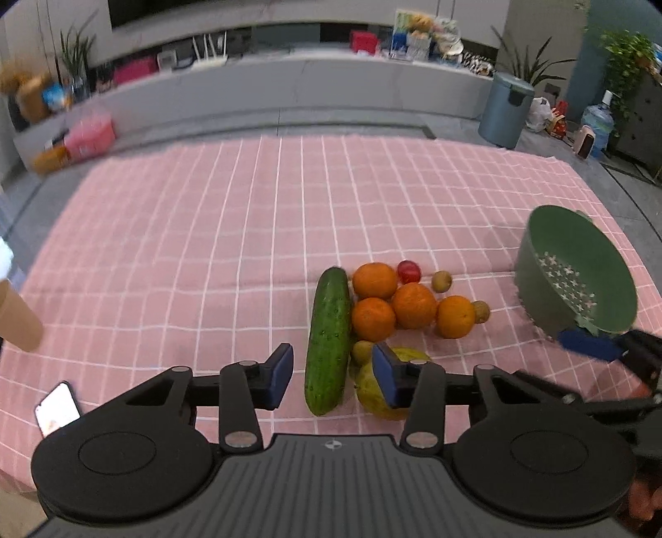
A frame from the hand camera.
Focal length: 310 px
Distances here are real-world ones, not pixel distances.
<question>Measure how far pixel (533, 102) and pixel (149, 311) are from each other.</question>
<answer>It's about 91.7 in.</answer>
<question>How far is pixel (138, 213) to pixel (489, 246)?</question>
<answer>Straight line: 20.6 in.</answer>
<question>I want to know how far pixel (489, 246) is from the camera.</question>
<answer>I'd estimate 15.1 in.</answer>
<question>Need the camera-distance difference: pixel (138, 213) minus pixel (149, 311).</question>
<answer>My estimate is 4.0 in.</answer>
<question>Is pixel (464, 265) less than 27 in away from where the picture was taken? True or false?</question>
<answer>True</answer>
<question>Tell me the distance from the camera to pixel (408, 43).</question>
<answer>About 54.1 in.</answer>
<question>Report the point-to-point distance between pixel (487, 133) and pixel (408, 43).</question>
<answer>Just about 27.3 in.</answer>
